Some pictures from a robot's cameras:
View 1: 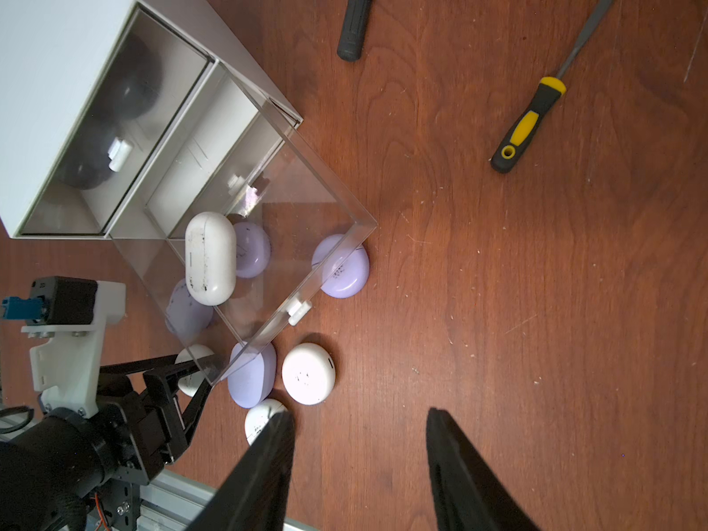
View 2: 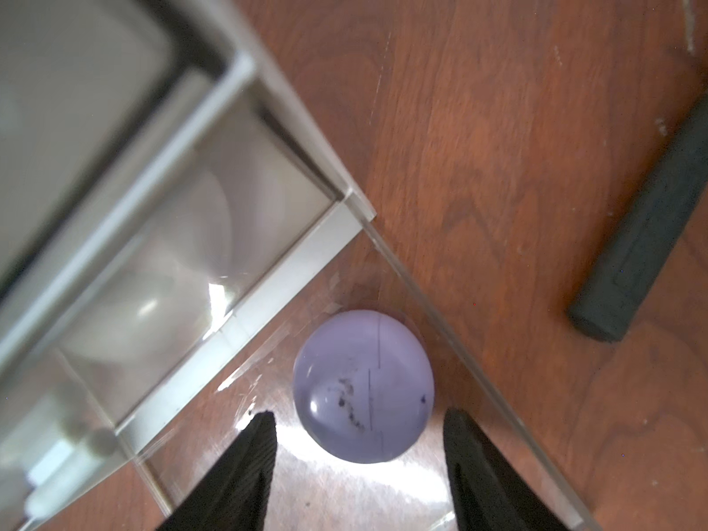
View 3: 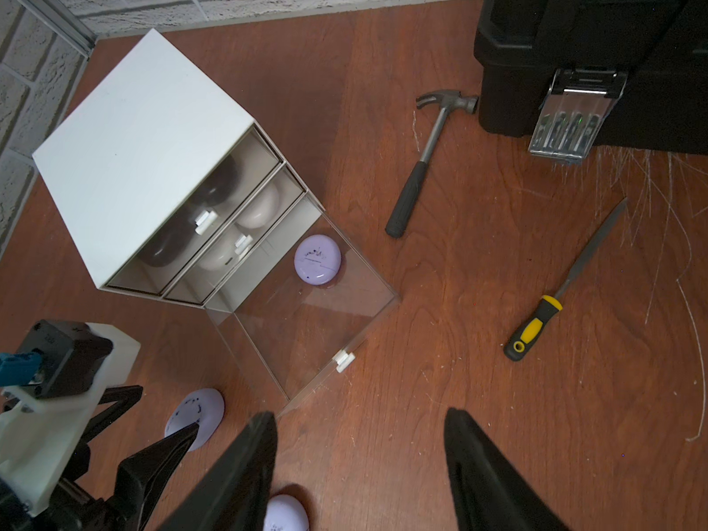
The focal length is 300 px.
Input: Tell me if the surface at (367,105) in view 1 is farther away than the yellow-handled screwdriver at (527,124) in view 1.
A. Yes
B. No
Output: A. Yes
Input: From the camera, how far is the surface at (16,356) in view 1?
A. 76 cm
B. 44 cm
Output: B. 44 cm
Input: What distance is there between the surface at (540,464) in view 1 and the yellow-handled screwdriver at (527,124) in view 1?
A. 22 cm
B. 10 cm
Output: A. 22 cm
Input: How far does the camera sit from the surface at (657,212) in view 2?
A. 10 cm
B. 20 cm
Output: A. 10 cm
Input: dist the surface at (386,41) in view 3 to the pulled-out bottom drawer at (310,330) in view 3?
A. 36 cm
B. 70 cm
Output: A. 36 cm
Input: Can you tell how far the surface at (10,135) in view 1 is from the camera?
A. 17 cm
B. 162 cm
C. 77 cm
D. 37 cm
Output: A. 17 cm
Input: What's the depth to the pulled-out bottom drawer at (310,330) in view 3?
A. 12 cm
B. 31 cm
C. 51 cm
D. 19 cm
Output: B. 31 cm
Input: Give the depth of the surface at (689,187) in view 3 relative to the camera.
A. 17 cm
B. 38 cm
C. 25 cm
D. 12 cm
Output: C. 25 cm
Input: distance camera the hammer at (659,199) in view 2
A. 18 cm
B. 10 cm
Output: B. 10 cm
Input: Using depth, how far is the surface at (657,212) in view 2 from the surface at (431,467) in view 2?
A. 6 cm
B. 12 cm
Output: B. 12 cm
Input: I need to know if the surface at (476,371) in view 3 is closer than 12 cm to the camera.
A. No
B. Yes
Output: A. No
